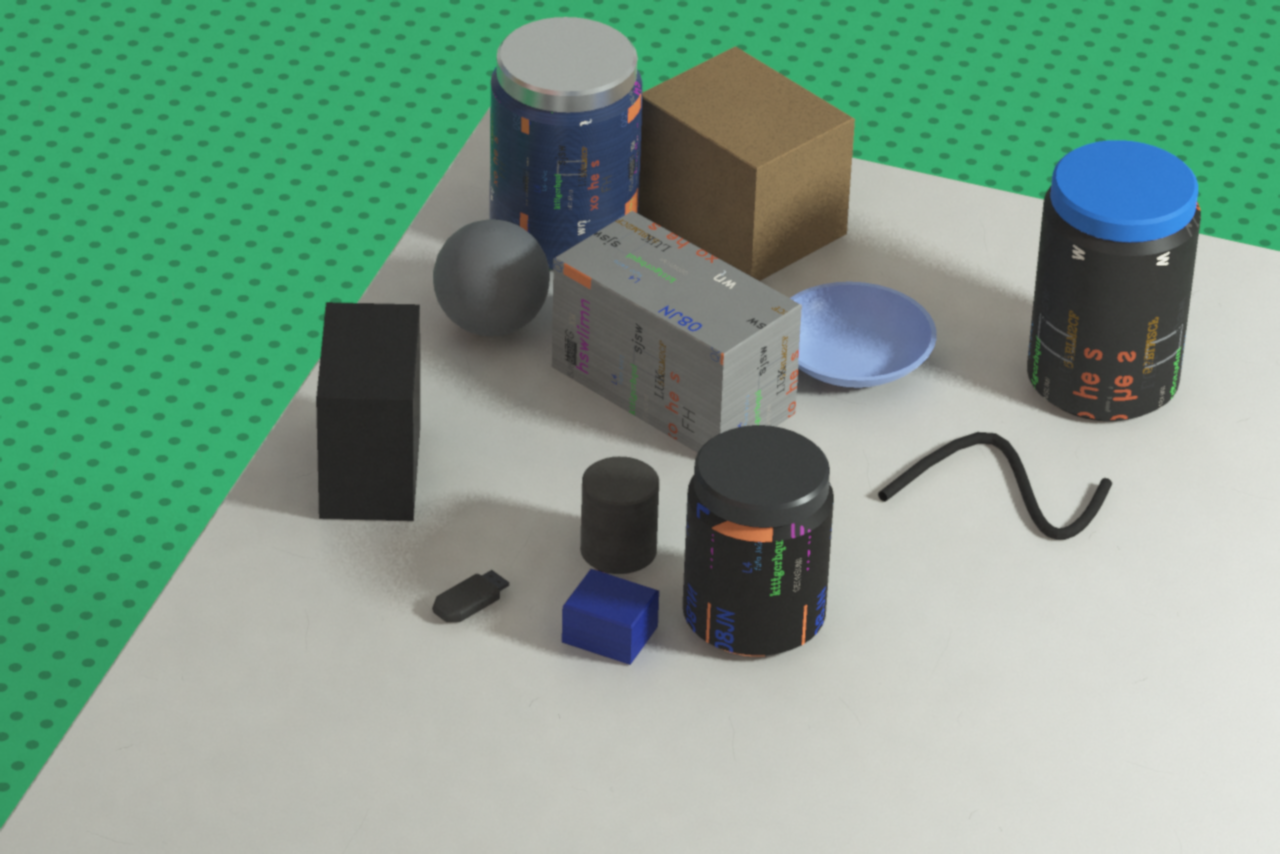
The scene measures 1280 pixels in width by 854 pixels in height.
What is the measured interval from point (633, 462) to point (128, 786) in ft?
1.086

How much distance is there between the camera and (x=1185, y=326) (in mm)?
2492

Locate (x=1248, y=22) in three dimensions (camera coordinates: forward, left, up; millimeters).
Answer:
(4413, -602, 400)

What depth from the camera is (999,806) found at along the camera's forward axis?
2256 millimetres

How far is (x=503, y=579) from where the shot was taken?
7.790ft

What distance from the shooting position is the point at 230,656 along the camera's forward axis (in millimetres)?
2330

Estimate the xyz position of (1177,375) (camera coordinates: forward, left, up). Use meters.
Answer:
(2.509, -0.302, 0.029)

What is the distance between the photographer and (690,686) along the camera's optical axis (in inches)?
91.39

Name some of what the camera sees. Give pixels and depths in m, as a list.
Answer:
- bowl (862, 334): 2.557 m
- box (368, 411): 2.373 m

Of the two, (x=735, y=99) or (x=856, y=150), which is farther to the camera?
(x=856, y=150)

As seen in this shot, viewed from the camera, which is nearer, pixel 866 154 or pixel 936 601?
pixel 936 601

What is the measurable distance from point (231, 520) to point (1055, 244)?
0.475 meters

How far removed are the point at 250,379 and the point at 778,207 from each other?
1409 millimetres

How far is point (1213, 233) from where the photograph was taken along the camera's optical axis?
4.131m

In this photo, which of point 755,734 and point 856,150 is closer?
point 755,734

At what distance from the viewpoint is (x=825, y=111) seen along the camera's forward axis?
259.2cm

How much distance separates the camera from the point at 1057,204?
244.3 centimetres

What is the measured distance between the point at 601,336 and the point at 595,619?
22.1 cm
